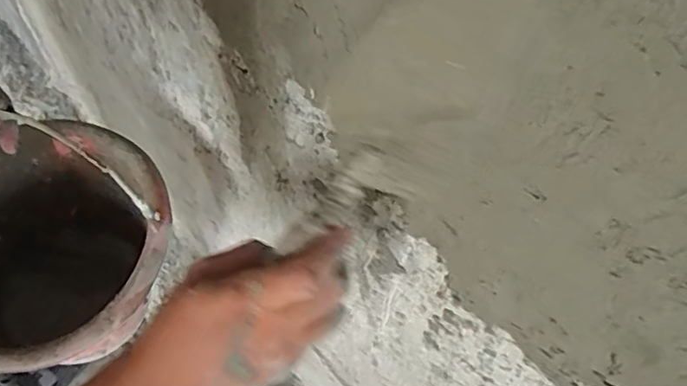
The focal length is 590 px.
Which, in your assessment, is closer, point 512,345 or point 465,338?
point 512,345

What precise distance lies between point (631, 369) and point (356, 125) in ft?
0.638

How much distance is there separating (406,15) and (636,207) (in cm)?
13.4

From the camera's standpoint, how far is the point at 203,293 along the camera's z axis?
350 mm

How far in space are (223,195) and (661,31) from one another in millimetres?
631

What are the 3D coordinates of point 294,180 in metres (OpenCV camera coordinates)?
(-0.046, -0.011, 0.549)

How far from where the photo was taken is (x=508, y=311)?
38.0 cm

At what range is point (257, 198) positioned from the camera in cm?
67.1

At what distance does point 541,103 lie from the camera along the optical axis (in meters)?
0.265

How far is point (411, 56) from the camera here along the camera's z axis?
0.299m

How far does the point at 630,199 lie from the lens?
25.7 centimetres

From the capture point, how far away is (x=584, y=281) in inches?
12.11

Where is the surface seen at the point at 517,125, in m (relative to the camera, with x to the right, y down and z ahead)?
(0.080, -0.031, 0.281)

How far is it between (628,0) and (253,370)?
0.267m

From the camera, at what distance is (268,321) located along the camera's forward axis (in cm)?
33.4

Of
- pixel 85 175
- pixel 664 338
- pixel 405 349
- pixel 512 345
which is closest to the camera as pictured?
pixel 664 338

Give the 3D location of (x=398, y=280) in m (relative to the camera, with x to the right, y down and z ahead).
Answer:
(0.045, 0.073, 0.489)

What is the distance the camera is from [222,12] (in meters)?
0.476

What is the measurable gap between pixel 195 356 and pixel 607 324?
0.229 m

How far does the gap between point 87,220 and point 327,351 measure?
382 mm

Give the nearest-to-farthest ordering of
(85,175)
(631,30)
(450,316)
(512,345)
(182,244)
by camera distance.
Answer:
(631,30) → (512,345) → (450,316) → (85,175) → (182,244)

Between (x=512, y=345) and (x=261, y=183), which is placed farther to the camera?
(x=261, y=183)

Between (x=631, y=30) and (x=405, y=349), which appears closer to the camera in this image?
(x=631, y=30)
